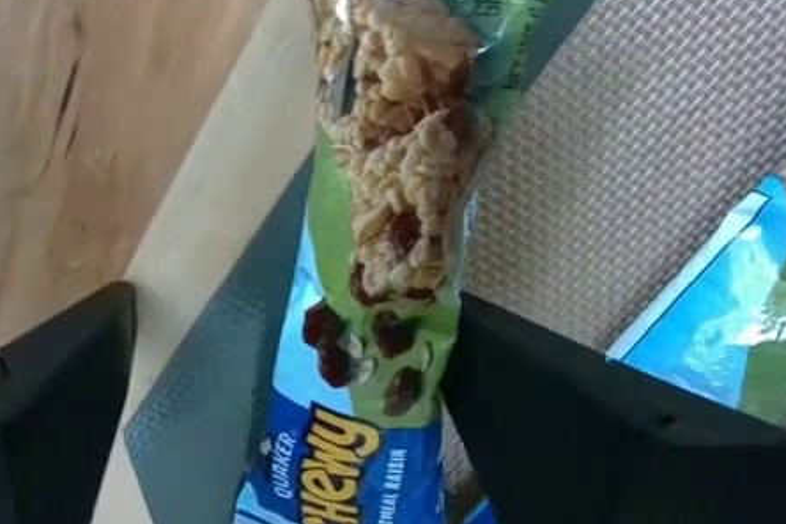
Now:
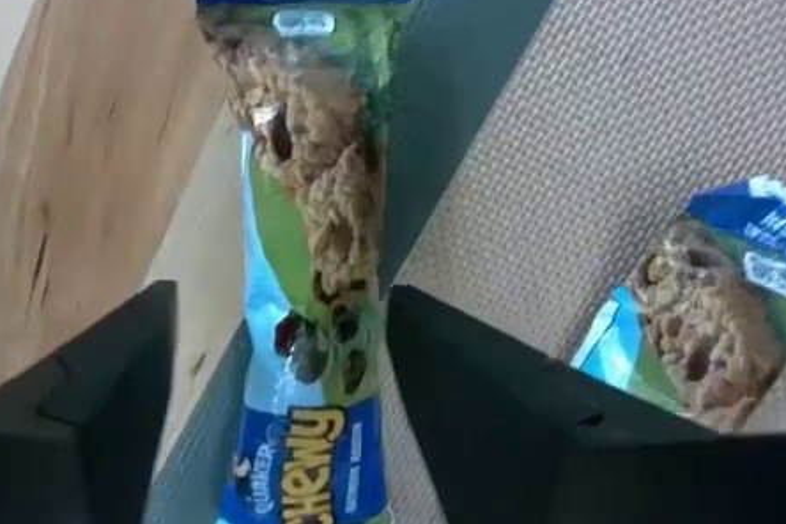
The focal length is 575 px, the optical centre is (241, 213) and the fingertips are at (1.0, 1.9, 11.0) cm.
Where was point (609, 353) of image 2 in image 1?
[746, 256]
